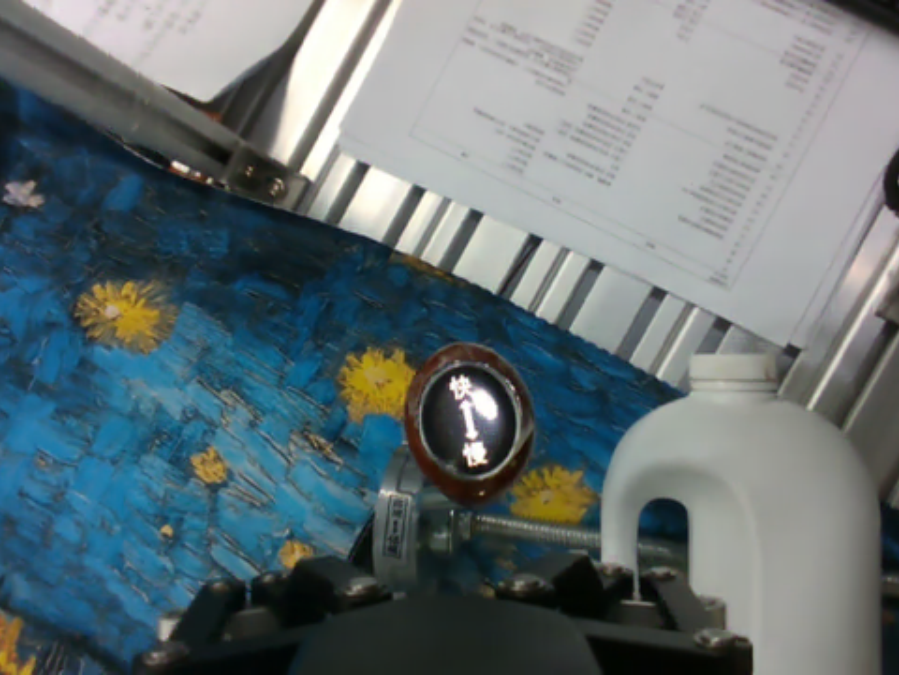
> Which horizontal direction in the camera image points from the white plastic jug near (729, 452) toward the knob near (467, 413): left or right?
Left.
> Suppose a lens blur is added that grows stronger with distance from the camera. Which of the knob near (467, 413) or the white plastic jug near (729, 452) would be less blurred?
The knob.
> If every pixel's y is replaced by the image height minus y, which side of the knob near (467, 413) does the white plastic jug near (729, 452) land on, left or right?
Right.
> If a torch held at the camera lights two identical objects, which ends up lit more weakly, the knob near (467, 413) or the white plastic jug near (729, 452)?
The white plastic jug.
